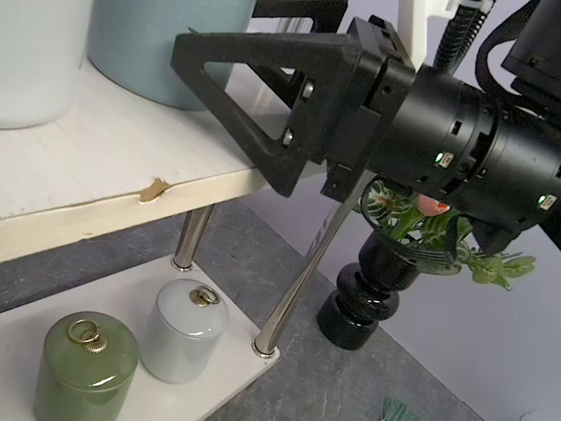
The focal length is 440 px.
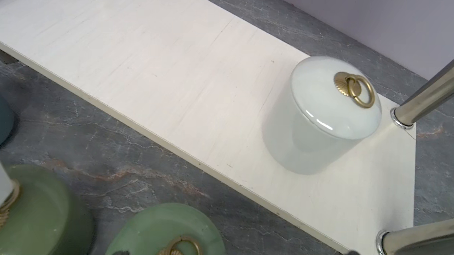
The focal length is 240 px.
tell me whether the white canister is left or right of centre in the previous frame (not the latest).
left
